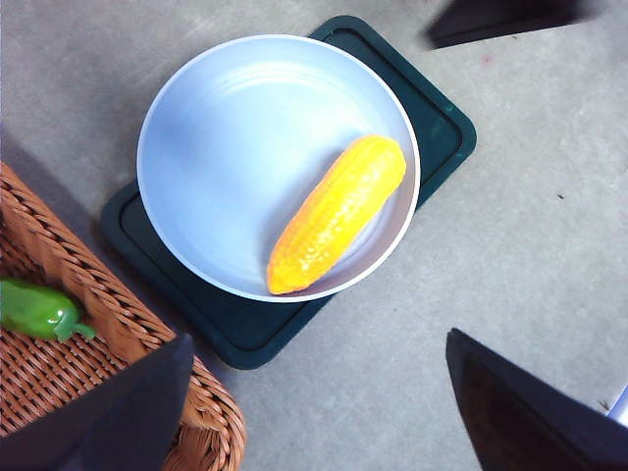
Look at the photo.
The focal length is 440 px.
Of the point at 144,92 and the point at 479,404, the one in front from the camera's view is the point at 479,404.
In camera coordinates, the plate seen at 227,148 has a depth of 0.346 m.
For the point at 73,183 versus the point at 549,34, closer to the camera is the point at 73,183.
The camera sees the point at 168,26 at a depth of 0.372 m.
The camera is separated from the point at 433,401 by 0.320 m.
